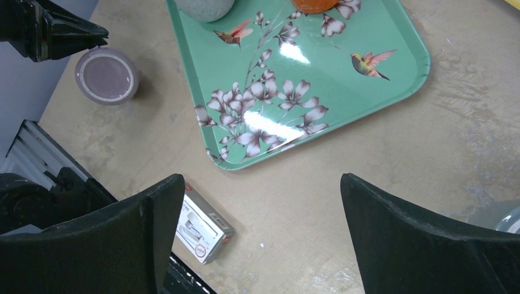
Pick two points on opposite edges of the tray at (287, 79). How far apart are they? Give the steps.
Actual span ≈ 31.8 cm
Opposite edges: (190, 87), (414, 29)
Span in the image = √((414 − 190)² + (87 − 29)²) = 231 px
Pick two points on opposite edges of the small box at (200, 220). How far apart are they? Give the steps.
Actual span ≈ 5.9 cm
Opposite edges: (181, 240), (213, 208)
Span in the image = √((213 − 181)² + (240 − 208)²) = 45 px
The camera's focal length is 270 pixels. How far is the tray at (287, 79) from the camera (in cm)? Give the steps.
Depth = focal length × actual span ÷ span in the image = 270 × 31.8 ÷ 231 = 37.2 cm
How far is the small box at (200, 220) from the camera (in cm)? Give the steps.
Depth = focal length × actual span ÷ span in the image = 270 × 5.9 ÷ 45 = 35.4 cm
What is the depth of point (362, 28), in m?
0.344
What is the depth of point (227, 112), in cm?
40.2
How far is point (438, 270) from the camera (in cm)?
6.7
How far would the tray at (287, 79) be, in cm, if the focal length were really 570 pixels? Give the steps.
Depth = focal length × actual span ÷ span in the image = 570 × 31.8 ÷ 231 = 78.5 cm
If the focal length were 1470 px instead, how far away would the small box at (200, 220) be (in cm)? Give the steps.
Depth = focal length × actual span ÷ span in the image = 1470 × 5.9 ÷ 45 = 192.7 cm
